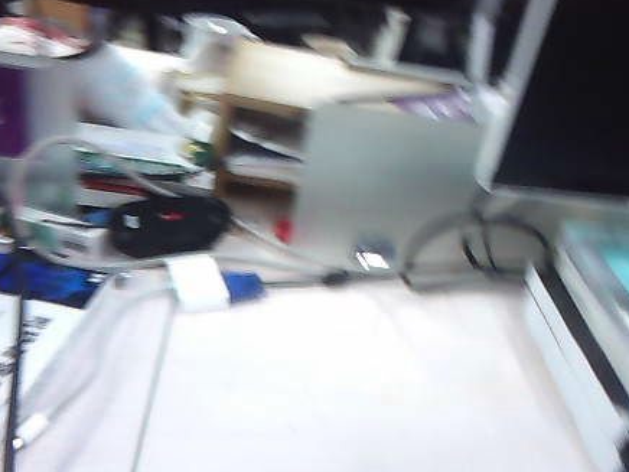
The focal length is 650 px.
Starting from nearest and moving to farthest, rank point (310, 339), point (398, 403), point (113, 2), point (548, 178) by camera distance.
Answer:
point (548, 178), point (398, 403), point (310, 339), point (113, 2)

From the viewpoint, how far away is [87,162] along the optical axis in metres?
0.611

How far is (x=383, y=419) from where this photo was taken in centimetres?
47.2

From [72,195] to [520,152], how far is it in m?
0.397

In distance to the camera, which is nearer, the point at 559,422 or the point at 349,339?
the point at 559,422

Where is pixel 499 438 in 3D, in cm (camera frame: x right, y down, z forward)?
(13.6, 14.8, 47.3)

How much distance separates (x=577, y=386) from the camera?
1.642 ft

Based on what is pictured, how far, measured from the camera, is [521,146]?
414mm

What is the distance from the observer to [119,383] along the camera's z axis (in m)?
0.465

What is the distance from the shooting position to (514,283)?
65.4 centimetres

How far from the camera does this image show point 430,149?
0.595m

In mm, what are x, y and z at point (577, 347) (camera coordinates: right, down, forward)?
(208, 88, 507)

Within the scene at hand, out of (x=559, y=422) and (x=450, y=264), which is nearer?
(x=559, y=422)

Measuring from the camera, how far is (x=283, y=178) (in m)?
0.660

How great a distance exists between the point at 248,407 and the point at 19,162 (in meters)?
0.259

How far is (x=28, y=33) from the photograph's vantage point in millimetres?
623

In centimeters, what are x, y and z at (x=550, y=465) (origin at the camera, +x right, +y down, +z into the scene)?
(16.8, 16.3, 45.7)

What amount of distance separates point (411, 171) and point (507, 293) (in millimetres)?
160

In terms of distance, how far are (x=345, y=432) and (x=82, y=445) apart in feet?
0.561

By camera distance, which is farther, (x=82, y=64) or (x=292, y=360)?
(x=82, y=64)

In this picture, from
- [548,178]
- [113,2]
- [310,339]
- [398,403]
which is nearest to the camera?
[548,178]

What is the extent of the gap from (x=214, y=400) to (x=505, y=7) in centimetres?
48.6

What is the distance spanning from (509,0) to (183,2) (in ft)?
1.066
